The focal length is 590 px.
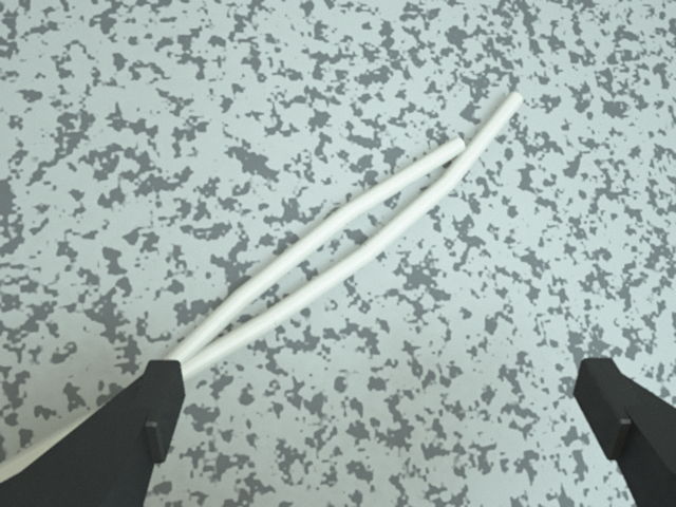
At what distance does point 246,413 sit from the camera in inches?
5.97

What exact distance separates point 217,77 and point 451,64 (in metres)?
0.074

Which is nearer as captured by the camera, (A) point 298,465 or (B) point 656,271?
(A) point 298,465

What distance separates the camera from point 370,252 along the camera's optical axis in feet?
0.534

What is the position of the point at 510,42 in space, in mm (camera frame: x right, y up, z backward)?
(57, 70, -195)

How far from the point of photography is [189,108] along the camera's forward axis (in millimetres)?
169

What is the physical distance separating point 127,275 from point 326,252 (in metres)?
0.054

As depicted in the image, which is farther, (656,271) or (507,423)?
(656,271)

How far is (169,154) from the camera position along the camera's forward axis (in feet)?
0.540

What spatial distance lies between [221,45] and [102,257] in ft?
0.235

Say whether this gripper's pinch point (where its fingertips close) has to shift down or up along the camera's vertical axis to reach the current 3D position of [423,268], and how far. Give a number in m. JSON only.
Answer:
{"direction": "up", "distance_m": 0.020}

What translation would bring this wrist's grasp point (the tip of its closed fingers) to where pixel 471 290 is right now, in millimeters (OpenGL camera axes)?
(30, 14, -53)

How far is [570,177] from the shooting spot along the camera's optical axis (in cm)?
18.6

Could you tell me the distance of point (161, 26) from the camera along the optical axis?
0.174m

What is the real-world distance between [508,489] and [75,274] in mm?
129

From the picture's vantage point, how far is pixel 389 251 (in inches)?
6.67

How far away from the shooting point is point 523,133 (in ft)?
0.614

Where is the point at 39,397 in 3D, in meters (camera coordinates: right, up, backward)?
(-0.073, -0.035, -0.144)

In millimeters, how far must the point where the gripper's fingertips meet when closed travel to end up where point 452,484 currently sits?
57

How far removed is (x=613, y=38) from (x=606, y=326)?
0.101 m

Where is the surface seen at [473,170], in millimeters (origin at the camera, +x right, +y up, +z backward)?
(42, 26, -181)

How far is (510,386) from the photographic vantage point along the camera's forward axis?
0.166 meters

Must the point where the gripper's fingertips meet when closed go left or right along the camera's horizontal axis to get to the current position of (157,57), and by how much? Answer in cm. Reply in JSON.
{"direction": "left", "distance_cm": 6.1}
